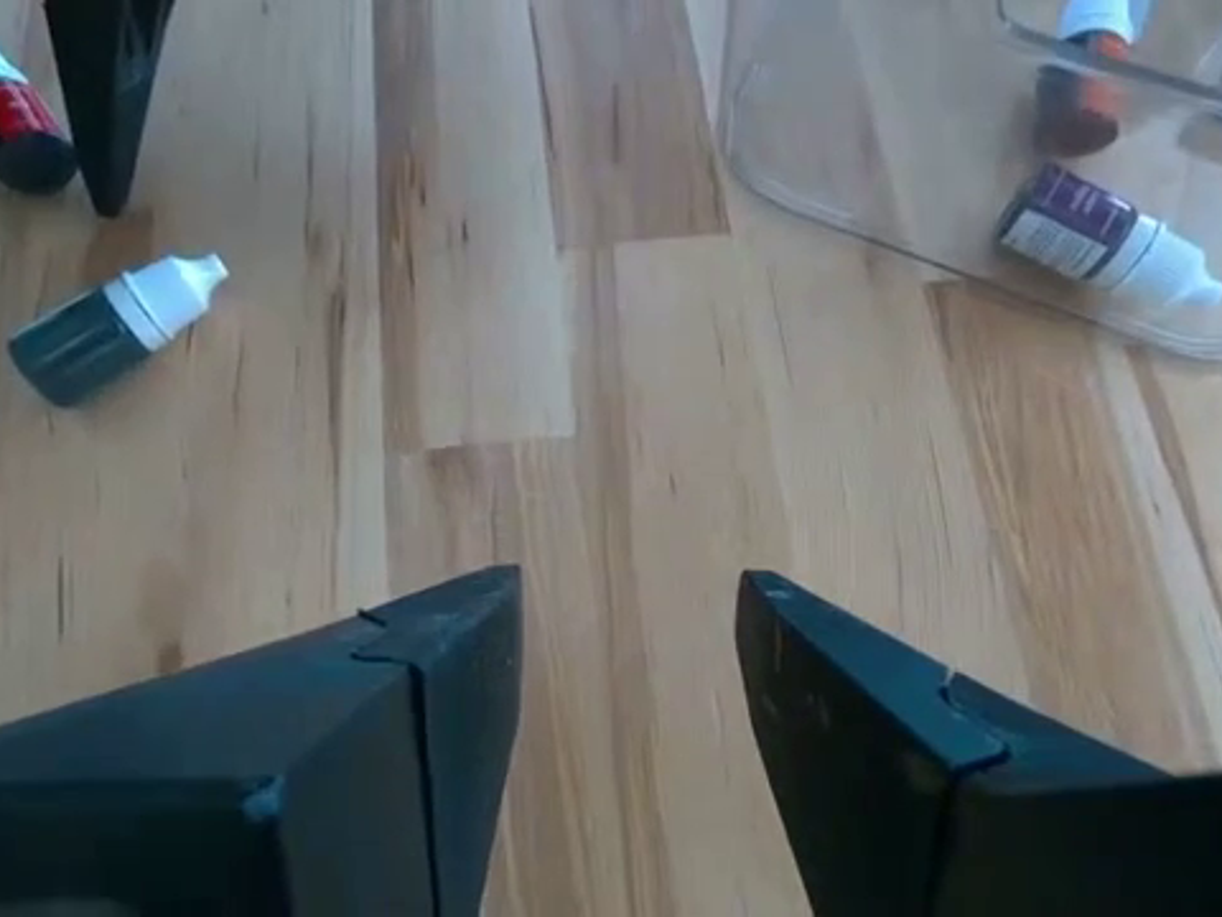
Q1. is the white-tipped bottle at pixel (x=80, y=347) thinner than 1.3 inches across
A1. Yes

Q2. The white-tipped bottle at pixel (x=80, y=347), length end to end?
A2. 1.9 inches

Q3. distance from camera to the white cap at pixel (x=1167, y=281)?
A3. 7.4 inches

